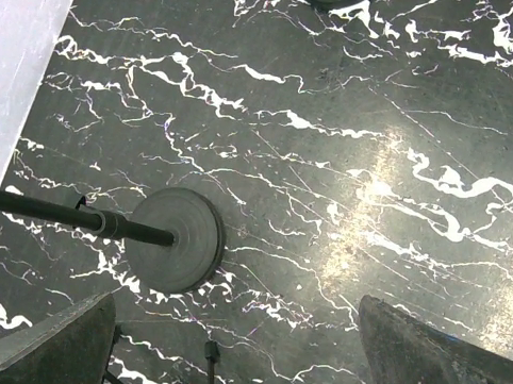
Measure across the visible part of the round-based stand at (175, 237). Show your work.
Physical size ≈ 11.2 cm
Endpoints: (175, 187), (175, 293)
Size in pixels = 293 − 187 = 106 px
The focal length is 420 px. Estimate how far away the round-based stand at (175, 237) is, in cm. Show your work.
Depth = focal length × physical size / size in pixels = 420 × 11.2 / 106 = 44.4 cm
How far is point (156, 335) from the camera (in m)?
0.456
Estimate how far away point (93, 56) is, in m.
0.516
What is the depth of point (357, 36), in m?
0.416
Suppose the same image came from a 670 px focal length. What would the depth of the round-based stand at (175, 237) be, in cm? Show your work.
Depth = focal length × physical size / size in pixels = 670 × 11.2 / 106 = 70.8 cm
